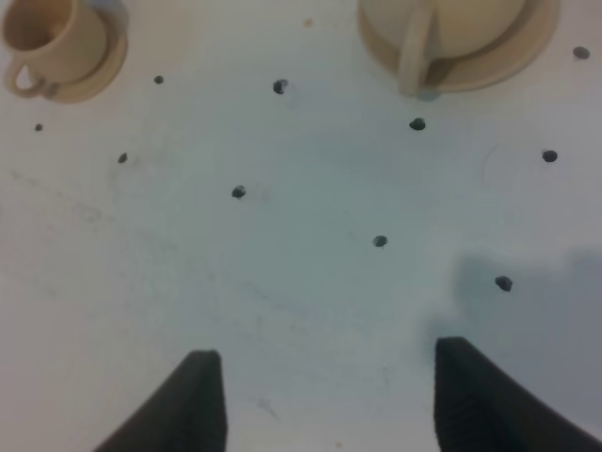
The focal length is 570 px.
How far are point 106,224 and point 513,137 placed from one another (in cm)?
24.1

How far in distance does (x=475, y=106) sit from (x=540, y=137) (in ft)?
0.124

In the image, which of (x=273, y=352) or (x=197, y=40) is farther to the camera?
(x=197, y=40)

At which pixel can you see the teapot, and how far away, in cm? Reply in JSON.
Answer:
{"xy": [442, 19], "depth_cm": 27.7}

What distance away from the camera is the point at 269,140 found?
1.123ft

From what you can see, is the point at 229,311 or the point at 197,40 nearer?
the point at 229,311

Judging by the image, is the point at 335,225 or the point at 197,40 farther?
the point at 197,40

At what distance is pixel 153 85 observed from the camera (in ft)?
1.226

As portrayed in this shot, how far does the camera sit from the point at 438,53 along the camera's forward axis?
296 millimetres

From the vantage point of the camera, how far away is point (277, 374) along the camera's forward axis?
301 millimetres

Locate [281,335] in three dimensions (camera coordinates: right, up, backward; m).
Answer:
(-0.012, -0.058, -0.307)

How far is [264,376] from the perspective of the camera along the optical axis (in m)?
0.303

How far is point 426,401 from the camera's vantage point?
0.281 meters

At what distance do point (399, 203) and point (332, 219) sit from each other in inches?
1.48

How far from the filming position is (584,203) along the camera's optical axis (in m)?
0.290

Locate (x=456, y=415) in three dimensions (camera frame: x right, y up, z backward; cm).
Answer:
(2.8, -3.4, -10.4)

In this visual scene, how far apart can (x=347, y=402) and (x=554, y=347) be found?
0.103 m

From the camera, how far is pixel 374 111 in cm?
33.1
